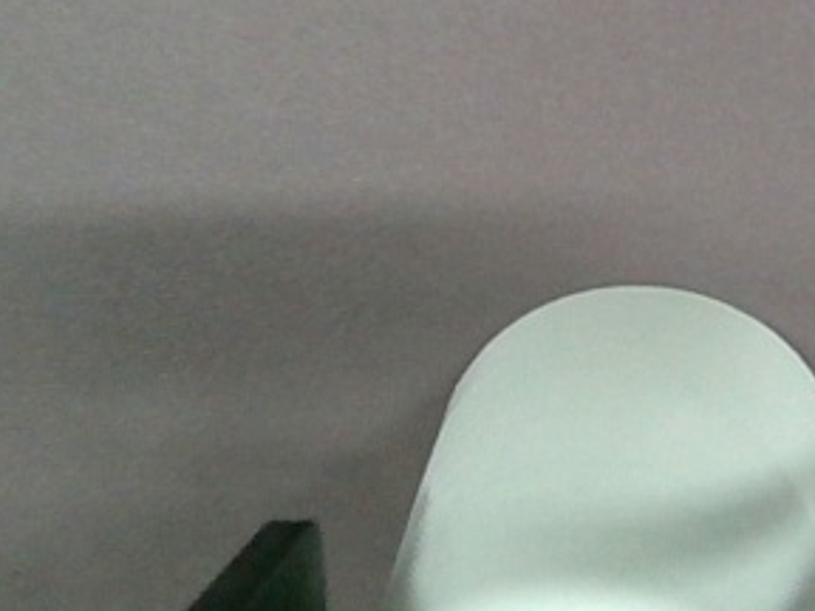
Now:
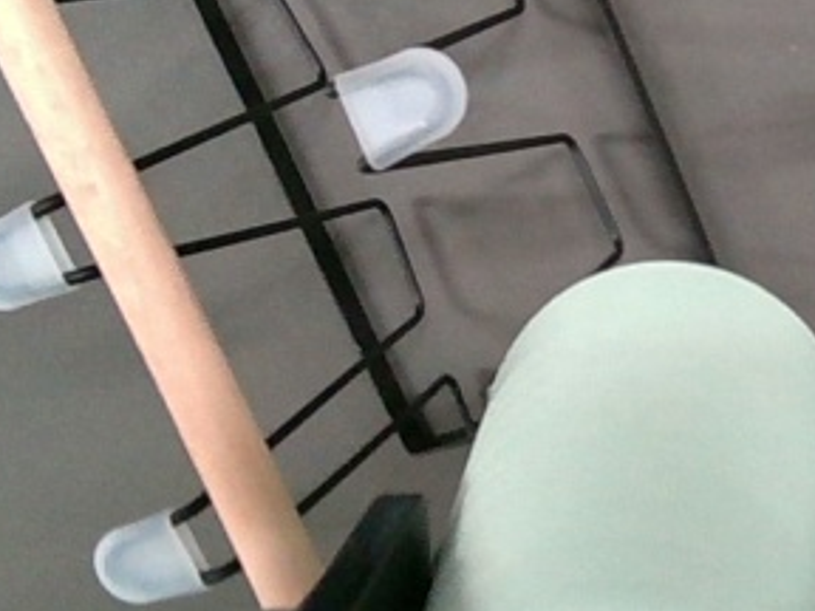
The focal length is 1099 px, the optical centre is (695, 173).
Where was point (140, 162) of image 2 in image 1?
out of view
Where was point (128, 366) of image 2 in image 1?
out of view
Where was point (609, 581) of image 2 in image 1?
moved
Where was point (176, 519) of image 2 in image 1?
out of view
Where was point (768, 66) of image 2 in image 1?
out of view
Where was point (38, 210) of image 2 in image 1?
out of view
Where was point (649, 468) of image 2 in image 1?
moved
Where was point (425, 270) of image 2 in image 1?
out of view
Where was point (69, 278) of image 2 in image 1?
out of view
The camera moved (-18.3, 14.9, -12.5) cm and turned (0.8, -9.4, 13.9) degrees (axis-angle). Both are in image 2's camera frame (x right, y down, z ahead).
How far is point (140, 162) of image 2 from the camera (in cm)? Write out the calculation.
Same point in image 1: out of view, so can't triangulate
Depth ≈ 39.3 cm
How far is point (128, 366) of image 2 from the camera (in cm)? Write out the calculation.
Same point in image 1: out of view, so can't triangulate
Depth ≈ 41.9 cm
